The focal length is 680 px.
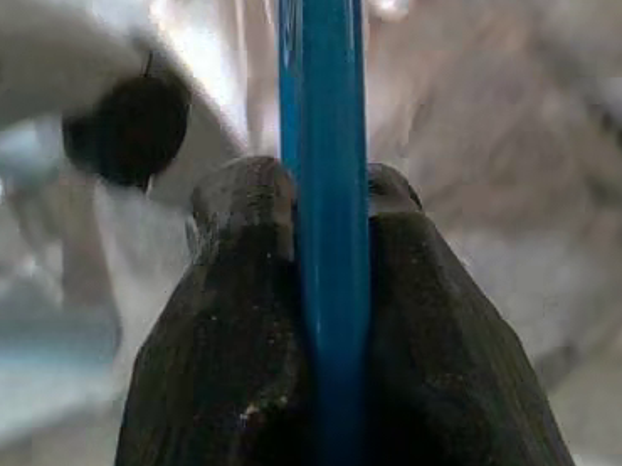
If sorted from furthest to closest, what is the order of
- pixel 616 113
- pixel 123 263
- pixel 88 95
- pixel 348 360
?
pixel 123 263, pixel 616 113, pixel 88 95, pixel 348 360

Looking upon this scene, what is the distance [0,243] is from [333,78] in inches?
37.41

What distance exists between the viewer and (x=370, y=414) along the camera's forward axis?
6.2 centimetres

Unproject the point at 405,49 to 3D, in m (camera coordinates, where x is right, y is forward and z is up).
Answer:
(0.105, 0.732, 0.200)

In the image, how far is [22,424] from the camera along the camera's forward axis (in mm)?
867

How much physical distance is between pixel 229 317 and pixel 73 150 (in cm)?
38.9

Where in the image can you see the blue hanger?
(326, 34)

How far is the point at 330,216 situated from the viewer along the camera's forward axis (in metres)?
0.064

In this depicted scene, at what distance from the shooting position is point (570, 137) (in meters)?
0.665

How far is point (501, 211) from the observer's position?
0.680m

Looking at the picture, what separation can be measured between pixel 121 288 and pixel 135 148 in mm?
454

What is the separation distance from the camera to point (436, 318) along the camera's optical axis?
6.1 cm

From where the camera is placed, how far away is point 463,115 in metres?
0.702

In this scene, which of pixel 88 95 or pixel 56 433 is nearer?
pixel 88 95

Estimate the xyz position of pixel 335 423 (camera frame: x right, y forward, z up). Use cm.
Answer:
(0.2, 6.2, -1.7)

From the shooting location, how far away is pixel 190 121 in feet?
1.513

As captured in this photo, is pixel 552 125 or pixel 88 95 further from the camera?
pixel 552 125

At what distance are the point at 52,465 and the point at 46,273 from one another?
23.5 cm
